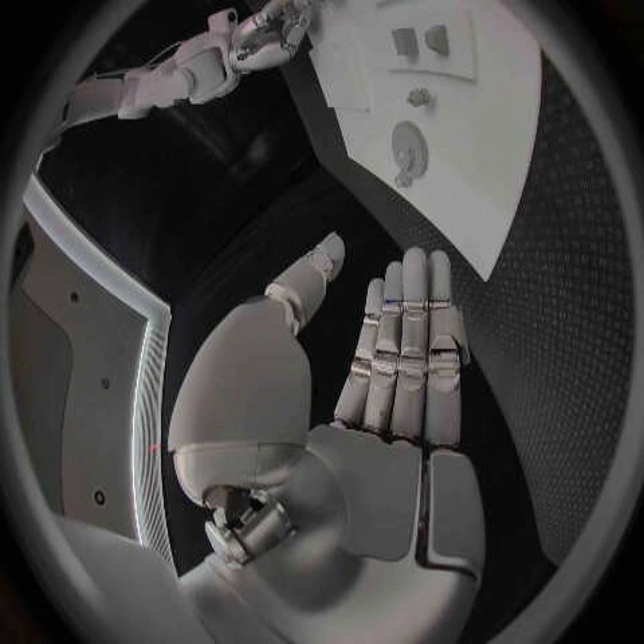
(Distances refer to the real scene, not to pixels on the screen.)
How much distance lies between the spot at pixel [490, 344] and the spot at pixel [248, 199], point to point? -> 0.990 m
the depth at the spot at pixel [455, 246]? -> 0.195 m
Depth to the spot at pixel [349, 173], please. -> 0.465 m
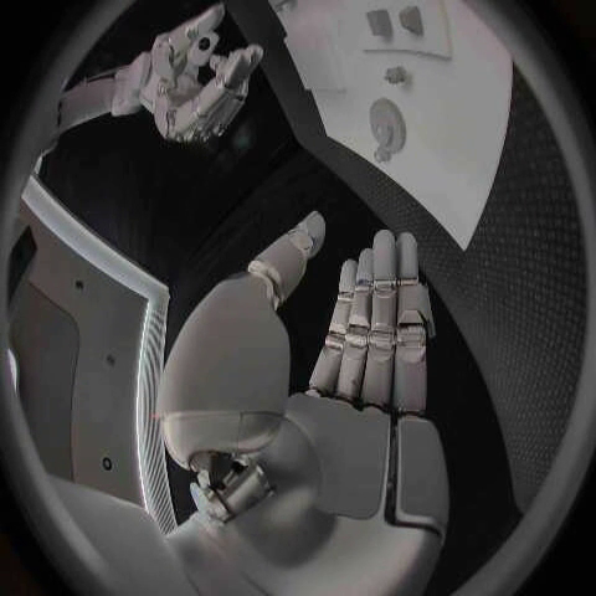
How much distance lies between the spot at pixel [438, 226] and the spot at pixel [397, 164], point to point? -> 0.092 m
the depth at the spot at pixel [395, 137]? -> 0.151 m
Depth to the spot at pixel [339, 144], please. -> 0.343 m
